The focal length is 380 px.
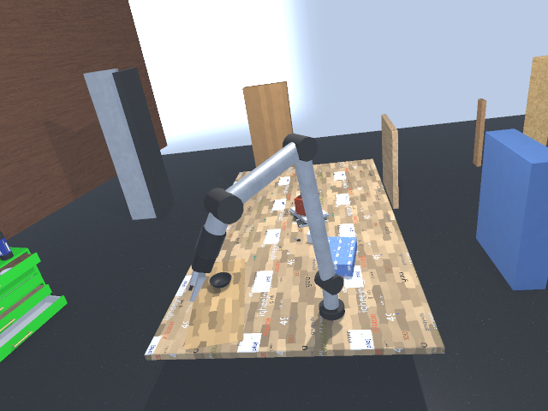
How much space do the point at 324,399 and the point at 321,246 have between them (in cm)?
101.3

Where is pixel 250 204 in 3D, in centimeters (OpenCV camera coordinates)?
(-14.7, -0.8, 239.4)

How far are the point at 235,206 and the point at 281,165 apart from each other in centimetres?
19.6

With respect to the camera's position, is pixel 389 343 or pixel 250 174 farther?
pixel 389 343

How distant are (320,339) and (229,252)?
0.750 m

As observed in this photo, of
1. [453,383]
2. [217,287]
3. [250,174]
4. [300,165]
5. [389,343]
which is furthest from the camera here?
[453,383]

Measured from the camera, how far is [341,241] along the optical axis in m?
1.737

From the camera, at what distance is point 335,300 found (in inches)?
53.49

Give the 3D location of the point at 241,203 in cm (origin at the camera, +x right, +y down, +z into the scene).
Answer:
(-7.7, -0.5, 91.9)

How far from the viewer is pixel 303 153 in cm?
107.9

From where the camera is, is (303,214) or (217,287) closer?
(217,287)

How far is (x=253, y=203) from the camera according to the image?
239.8 centimetres

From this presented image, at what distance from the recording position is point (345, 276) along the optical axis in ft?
5.219

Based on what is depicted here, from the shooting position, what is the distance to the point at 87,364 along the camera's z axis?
2.294 meters

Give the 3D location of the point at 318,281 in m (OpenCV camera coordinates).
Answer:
(0.155, 0.266, 1.348)

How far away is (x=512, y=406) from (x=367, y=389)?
0.621 m

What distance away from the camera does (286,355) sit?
1286mm

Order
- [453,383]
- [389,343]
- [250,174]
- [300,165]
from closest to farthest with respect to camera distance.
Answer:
[250,174] → [300,165] → [389,343] → [453,383]

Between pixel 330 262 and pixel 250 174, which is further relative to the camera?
pixel 330 262

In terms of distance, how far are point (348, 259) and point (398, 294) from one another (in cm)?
24.4

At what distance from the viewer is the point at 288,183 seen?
8.567ft

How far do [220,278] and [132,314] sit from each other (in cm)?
129.8
